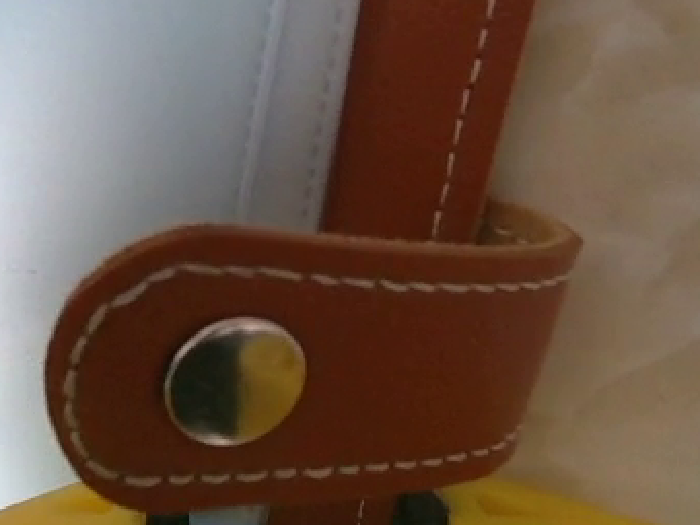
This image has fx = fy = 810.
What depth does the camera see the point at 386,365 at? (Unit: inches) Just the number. 2.5
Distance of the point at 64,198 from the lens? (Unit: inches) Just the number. 3.2
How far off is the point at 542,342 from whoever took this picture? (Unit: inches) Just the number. 2.8
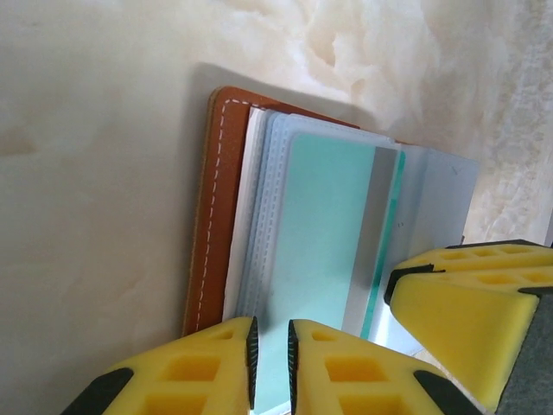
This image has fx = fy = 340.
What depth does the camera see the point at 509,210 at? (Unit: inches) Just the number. 12.1
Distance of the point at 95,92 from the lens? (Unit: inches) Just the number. 2.5
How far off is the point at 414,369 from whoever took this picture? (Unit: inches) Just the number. 2.5
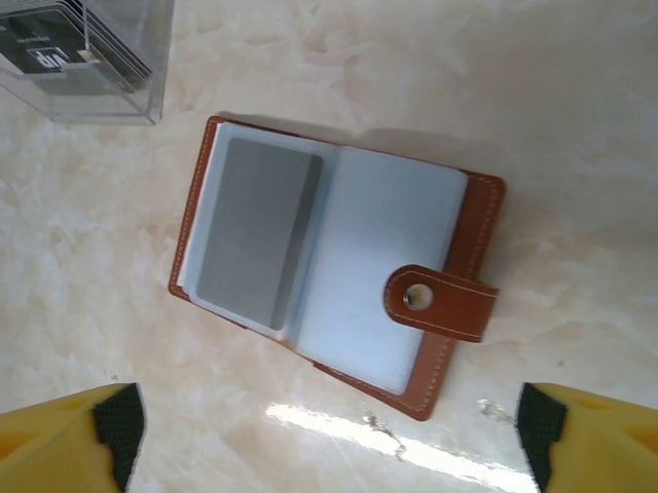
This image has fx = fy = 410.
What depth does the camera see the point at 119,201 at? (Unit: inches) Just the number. 10.2
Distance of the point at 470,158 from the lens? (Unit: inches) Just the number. 6.7
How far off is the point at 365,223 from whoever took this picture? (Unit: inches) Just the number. 6.8
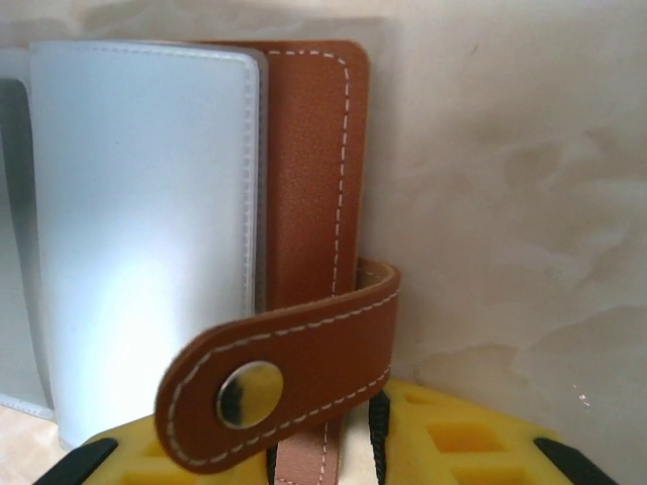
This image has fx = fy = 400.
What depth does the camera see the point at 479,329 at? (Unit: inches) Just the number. 3.2
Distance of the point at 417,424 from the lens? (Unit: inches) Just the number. 2.7
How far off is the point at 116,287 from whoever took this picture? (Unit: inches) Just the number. 3.4
